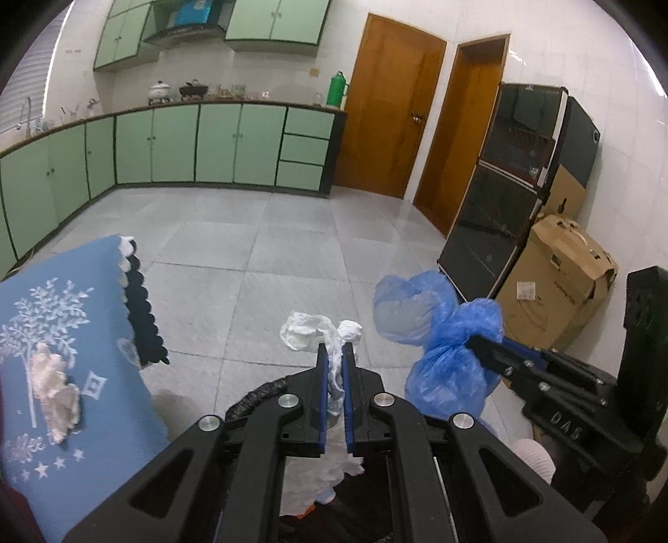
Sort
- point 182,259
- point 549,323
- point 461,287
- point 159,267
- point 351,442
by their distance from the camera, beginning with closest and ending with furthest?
point 351,442 < point 549,323 < point 159,267 < point 182,259 < point 461,287

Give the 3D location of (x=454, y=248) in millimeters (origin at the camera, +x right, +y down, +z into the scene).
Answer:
(661, -196, 1286)

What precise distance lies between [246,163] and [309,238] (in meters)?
0.963

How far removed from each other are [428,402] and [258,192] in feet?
6.869

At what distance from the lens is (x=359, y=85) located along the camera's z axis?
1903 mm

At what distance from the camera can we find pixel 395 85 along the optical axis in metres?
1.917

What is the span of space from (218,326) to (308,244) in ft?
2.386

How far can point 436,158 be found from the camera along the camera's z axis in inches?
90.40

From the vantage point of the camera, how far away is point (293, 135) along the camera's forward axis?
5.629 ft

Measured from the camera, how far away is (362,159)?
7.810 ft

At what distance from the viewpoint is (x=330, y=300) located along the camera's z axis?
106.3 cm

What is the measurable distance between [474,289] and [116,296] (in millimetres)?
1301

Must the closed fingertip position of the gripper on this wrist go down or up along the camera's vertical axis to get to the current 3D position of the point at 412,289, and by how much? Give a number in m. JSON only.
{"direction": "up", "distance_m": 0.030}

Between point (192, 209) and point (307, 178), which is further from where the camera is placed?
point (307, 178)

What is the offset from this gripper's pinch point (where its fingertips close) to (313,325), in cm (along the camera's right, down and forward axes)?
(-1.0, -1.3, 0.1)

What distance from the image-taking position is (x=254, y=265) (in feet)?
3.771

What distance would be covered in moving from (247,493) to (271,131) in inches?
82.31

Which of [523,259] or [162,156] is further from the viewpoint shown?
[162,156]

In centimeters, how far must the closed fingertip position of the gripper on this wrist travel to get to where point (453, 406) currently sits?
9.3

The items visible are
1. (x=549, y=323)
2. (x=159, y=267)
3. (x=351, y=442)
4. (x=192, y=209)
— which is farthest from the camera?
(x=192, y=209)

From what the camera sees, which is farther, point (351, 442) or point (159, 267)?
point (159, 267)

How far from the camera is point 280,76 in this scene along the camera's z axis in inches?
69.33

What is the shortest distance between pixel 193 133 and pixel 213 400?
1.973 meters

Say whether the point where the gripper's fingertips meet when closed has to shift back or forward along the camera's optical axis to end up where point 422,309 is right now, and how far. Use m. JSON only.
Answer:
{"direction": "forward", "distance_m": 0.056}

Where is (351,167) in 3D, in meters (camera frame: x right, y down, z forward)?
(0.178, -1.193, 2.422)

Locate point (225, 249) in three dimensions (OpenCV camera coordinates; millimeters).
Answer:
(-553, -177, 1209)

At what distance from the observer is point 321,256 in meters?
1.327
